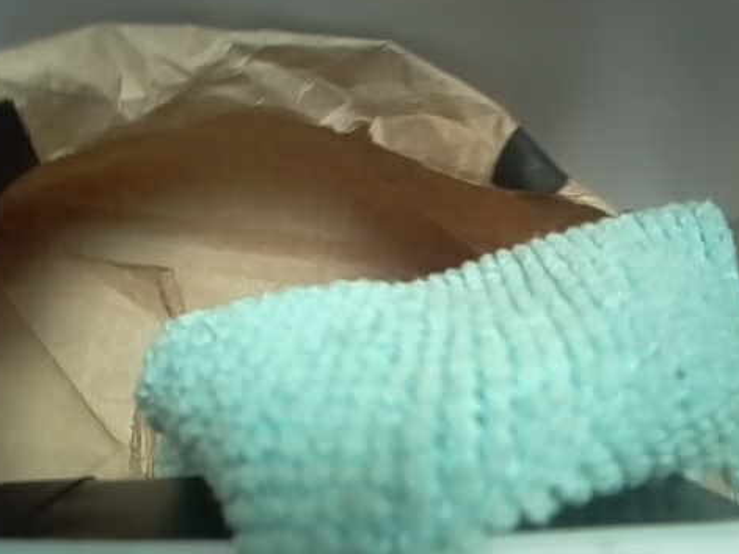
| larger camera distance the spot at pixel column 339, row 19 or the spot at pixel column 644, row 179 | The spot at pixel column 644, row 179 |
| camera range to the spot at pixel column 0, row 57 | 4.6 in |
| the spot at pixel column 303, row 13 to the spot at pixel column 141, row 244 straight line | 4.2 in |
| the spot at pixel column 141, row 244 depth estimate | 8.0 in |
